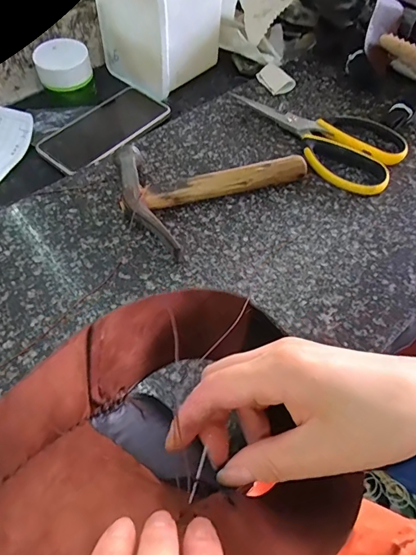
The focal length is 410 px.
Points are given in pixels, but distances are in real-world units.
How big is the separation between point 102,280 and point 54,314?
5.1 centimetres

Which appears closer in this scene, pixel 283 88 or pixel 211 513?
pixel 211 513

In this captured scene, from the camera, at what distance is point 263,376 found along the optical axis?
0.196 meters

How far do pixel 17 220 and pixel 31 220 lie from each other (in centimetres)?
1.3

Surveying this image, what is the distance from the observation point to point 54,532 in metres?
0.180

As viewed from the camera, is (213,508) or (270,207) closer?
(213,508)

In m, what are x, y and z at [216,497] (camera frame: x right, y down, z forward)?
(0.004, 0.112, 0.208)

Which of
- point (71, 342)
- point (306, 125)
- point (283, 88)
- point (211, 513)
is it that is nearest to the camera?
point (211, 513)

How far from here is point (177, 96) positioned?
0.548 metres

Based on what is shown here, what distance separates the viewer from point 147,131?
49.1 cm

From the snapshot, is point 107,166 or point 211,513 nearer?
point 211,513

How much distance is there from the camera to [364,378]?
0.190m

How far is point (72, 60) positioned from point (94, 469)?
471 mm

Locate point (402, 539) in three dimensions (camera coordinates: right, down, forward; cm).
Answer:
(19.3, 25.9, 40.4)

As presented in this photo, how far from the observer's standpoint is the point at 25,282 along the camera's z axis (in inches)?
14.78

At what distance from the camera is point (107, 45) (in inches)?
21.49

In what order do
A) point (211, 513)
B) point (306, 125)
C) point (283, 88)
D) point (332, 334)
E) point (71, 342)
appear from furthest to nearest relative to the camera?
point (283, 88), point (306, 125), point (332, 334), point (71, 342), point (211, 513)

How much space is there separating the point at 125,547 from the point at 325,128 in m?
0.439

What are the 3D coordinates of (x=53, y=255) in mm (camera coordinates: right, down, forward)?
(-148, -21, 391)

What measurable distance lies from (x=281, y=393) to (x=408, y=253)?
10.46 inches

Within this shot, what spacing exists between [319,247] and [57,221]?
0.863ft

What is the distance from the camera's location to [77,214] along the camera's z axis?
1.371ft

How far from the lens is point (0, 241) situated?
0.400 metres
